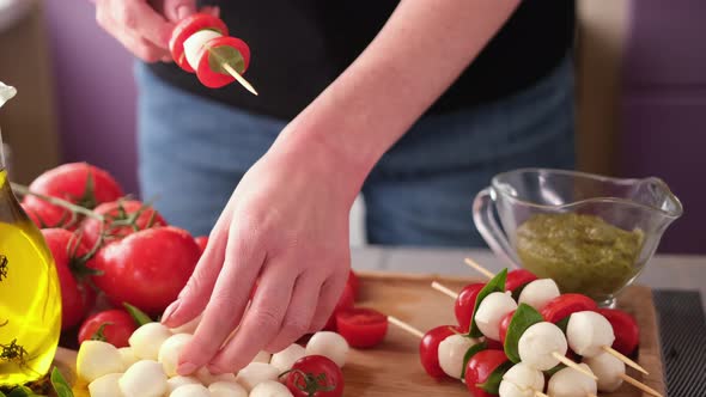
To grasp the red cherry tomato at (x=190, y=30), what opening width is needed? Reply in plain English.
Probably around 33 mm.
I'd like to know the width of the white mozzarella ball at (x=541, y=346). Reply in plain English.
I'd put it at 28 mm.
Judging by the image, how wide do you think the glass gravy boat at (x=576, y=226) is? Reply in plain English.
I'd say 82 mm.
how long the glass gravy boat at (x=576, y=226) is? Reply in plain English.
About 133 mm, I think.
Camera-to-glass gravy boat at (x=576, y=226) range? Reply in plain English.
1042 mm from the camera.
